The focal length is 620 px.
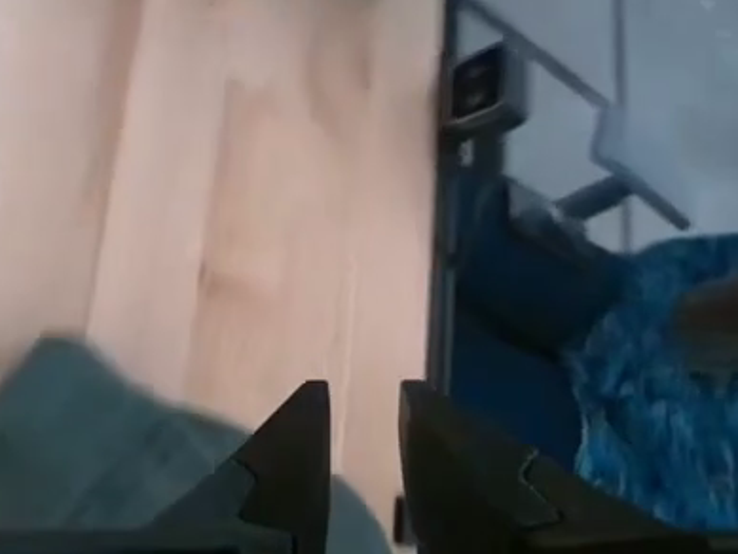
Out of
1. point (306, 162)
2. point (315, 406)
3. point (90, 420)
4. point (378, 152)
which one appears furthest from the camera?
point (378, 152)

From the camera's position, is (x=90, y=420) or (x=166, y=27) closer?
(x=90, y=420)

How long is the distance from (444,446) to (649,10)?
3130 millimetres

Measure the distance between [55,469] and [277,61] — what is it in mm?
233

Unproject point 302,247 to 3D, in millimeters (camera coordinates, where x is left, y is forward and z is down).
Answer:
(35, 320, -15)

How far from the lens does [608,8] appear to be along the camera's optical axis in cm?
251.1

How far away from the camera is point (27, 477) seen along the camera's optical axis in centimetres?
18.1

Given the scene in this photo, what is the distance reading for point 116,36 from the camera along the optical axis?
267 mm

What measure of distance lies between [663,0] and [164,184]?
3.147 meters

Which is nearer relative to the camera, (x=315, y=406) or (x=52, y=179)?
(x=315, y=406)

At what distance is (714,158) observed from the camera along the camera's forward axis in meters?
2.956

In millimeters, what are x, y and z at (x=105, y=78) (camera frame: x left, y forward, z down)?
(115, 260, -86)

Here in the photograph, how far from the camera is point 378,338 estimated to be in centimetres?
34.7

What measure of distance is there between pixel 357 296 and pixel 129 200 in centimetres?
13.5

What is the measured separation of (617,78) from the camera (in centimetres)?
246.4

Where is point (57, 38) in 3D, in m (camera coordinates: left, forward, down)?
(0.130, 0.249, -0.100)

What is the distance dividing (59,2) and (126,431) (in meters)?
0.183

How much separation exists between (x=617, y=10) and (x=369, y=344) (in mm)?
2653

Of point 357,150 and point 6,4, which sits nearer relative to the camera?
point 6,4

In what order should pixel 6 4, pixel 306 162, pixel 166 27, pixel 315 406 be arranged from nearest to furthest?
pixel 315 406, pixel 6 4, pixel 166 27, pixel 306 162

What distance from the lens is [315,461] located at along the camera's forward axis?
0.249 feet

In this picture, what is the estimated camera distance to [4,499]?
18.3cm

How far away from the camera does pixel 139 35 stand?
0.901 feet
